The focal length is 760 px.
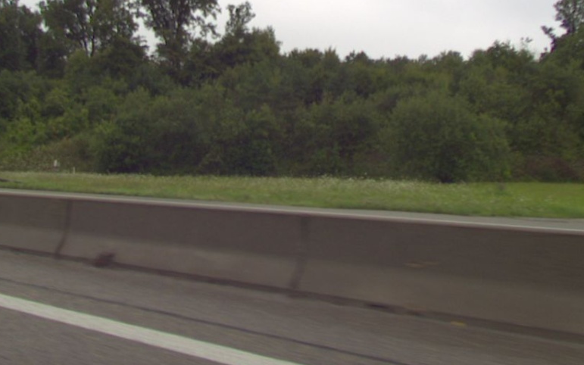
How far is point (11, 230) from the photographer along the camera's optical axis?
10.9 metres

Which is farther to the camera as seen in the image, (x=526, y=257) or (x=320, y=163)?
(x=320, y=163)

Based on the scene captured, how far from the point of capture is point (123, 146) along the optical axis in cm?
7636

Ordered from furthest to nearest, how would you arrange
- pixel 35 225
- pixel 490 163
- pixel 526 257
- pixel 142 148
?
pixel 142 148 > pixel 490 163 > pixel 35 225 > pixel 526 257

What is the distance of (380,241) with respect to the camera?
23.6 feet

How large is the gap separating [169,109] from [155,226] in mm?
70312

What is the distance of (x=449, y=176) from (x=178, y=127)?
33360 millimetres

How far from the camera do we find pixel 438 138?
51676 millimetres

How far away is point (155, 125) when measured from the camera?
77.4 metres

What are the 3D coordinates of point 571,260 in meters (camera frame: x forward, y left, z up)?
(6.23, -2.18, -0.59)

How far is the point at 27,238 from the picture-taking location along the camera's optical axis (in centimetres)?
1052

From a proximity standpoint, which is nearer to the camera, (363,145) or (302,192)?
(302,192)

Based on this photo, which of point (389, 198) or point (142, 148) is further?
point (142, 148)

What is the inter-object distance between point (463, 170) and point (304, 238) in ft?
148

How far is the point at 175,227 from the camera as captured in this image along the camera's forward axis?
348 inches

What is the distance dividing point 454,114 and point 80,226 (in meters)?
45.3

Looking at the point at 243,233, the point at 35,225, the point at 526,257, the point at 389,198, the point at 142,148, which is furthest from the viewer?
the point at 142,148

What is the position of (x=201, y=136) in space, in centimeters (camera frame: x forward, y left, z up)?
(7850, 953, 468)

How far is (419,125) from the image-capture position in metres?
52.6

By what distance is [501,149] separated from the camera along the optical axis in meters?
52.5

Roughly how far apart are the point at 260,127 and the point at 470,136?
2988cm

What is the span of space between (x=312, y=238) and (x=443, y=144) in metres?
44.9

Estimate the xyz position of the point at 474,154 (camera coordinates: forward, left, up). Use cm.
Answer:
(5185, -1209, 193)
